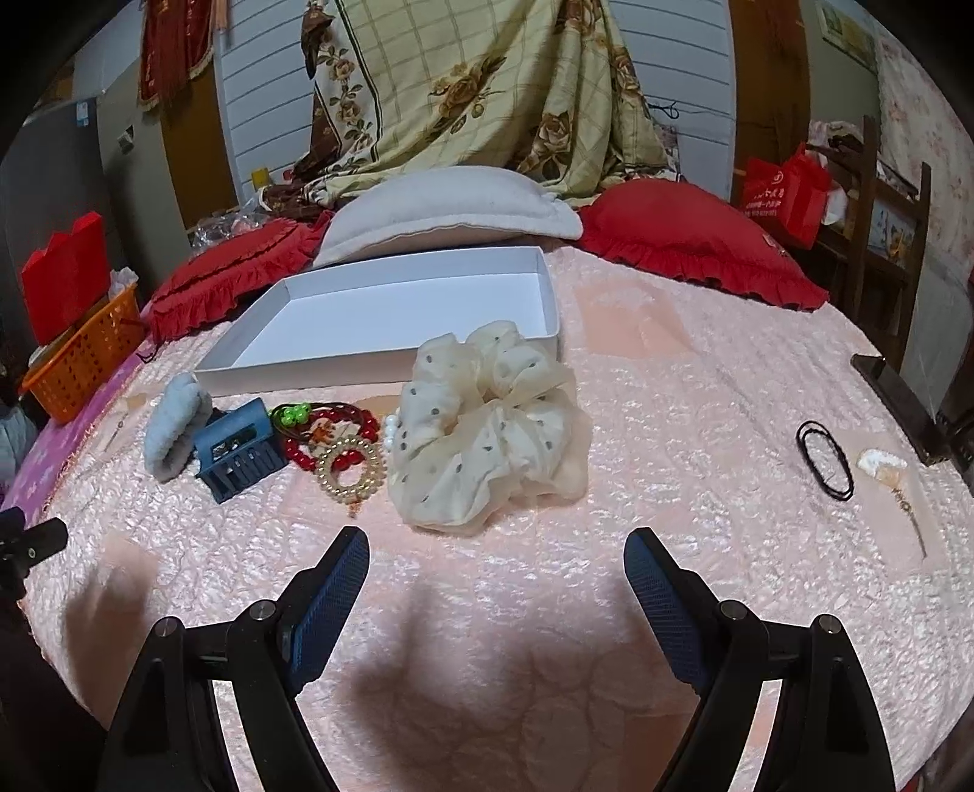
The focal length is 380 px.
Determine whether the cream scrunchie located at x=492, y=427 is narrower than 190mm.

yes

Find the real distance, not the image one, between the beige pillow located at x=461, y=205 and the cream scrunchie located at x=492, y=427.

391mm

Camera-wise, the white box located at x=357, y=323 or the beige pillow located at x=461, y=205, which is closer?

the white box

